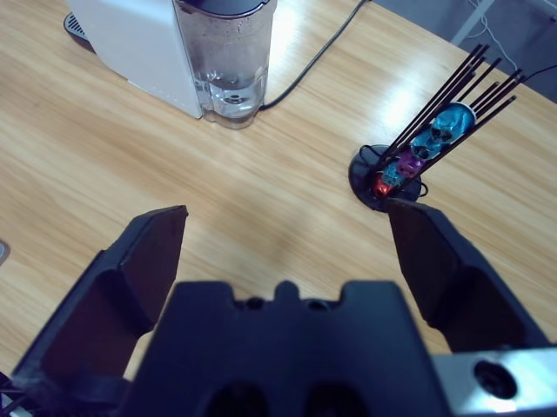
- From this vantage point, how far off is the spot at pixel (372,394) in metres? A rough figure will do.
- 0.04 metres
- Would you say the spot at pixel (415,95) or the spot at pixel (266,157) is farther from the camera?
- the spot at pixel (415,95)
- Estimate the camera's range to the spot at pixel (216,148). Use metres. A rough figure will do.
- 0.37 metres
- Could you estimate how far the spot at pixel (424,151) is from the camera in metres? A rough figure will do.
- 0.26 metres
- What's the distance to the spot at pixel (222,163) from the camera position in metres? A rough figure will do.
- 0.36 metres
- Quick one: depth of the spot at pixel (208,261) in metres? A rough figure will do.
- 0.32 metres
